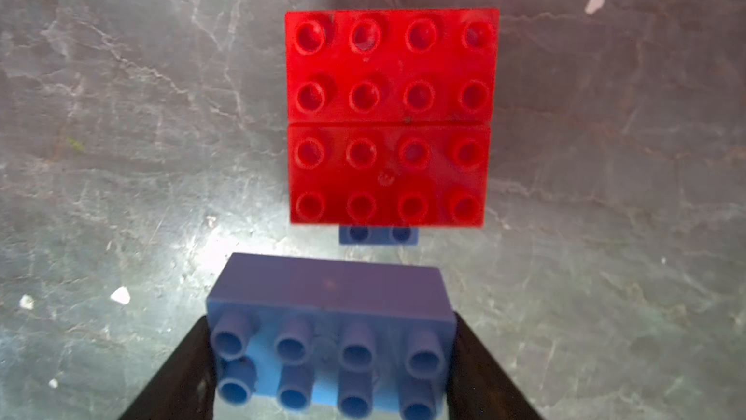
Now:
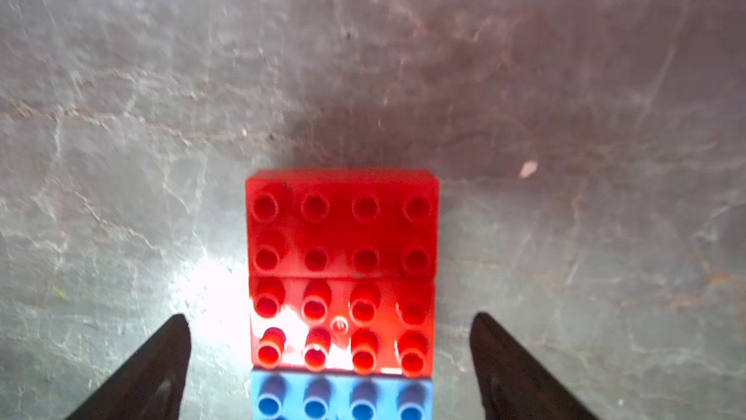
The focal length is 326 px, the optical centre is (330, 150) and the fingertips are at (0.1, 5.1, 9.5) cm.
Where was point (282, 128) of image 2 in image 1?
out of view
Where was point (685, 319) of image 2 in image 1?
[739, 173]
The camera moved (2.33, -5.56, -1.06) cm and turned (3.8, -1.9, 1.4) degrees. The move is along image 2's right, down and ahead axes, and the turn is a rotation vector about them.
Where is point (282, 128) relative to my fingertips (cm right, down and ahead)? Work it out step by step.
Match in image 1: out of view, so can't triangulate
Depth by eye: about 14.3 cm
Right of the camera = (x - centre x) * depth / focal length = (282 - 330) * 14.3 / 326 = -2.1 cm
Down from the camera = (y - centre y) * depth / focal length = (128 - 150) * 14.3 / 326 = -1.0 cm
Offset = (right, down, depth) - fingertips = (-2.1, -1.0, 14.3) - (0.1, 5.1, 9.5) = (-2.2, -6.1, 4.8) cm
Between the fingers? no
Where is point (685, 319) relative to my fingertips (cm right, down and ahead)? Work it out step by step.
Match in image 1: (739, 173)
Lens distortion: small
Without the rotation = (739, 173) rotated by (-3.8, 1.9, -1.4) degrees = (771, 186)
Disparity in y = 186 - 319 = -133 px
Pixels from centre = 186 - 150 = 36 px
Depth = (focal length * move down - pixels from centre * move ahead) / disparity = (326 * (-5.56) - 36 * (-1.06)) / (-133) = (-1812.56 - (-38.16)) / (-133) = -1774.4 / (-133) = 13.3 cm
Right of the camera: about 14.6 cm
Down from the camera: about 6.5 cm
Offset = (right, down, depth) - fingertips = (14.6, 6.5, 13.3) - (0.1, 5.1, 9.5) = (14.5, 1.4, 3.8) cm
Between the fingers? no
